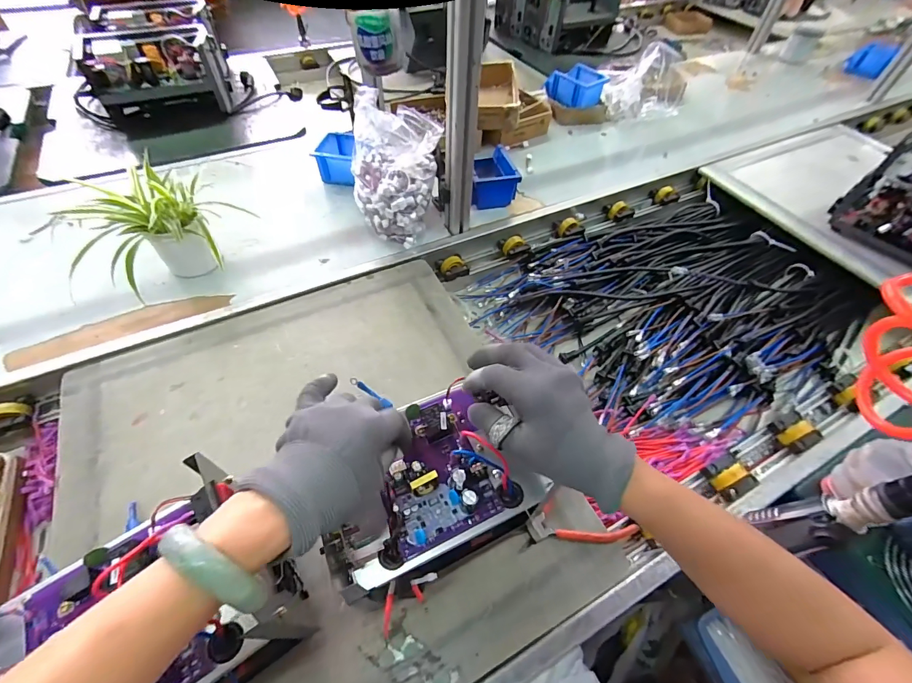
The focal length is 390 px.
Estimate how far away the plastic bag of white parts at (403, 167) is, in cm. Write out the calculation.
Opposite edges: (405, 107), (382, 239)
Real size ≈ 25.1 cm
Size in pixels = √((405 - 382)² + (239 - 107)²) = 134 px
Depth = focal length · real size / size in pixels = 390 · 25.1 / 134 = 73.1 cm
